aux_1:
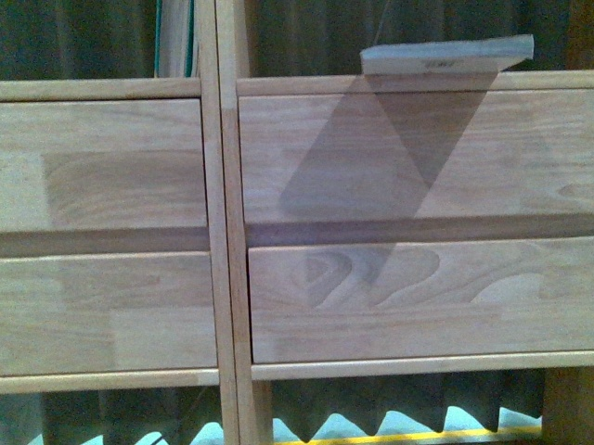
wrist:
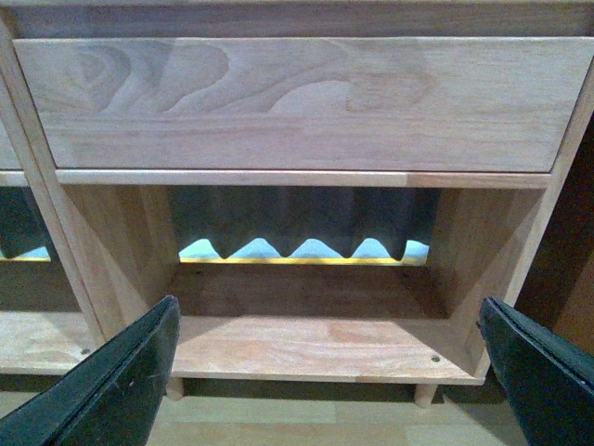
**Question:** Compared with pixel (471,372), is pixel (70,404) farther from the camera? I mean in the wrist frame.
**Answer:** no

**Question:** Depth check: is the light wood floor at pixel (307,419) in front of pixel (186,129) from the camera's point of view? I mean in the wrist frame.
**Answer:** no

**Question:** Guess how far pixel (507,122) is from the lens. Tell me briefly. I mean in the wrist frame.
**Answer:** Depth: 36.7 cm.

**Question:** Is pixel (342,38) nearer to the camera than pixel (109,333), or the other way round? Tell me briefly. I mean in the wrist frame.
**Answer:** Closer: pixel (342,38)

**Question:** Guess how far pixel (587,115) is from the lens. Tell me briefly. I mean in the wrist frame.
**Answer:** Around 36.1 cm.

